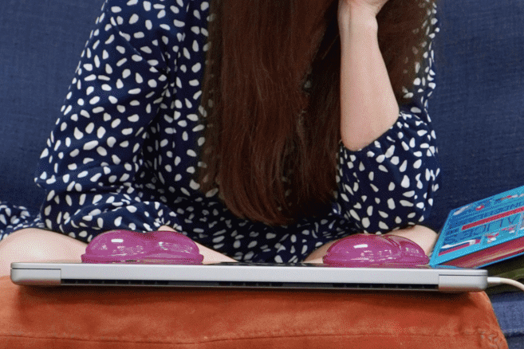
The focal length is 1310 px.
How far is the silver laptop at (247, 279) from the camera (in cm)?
95.3
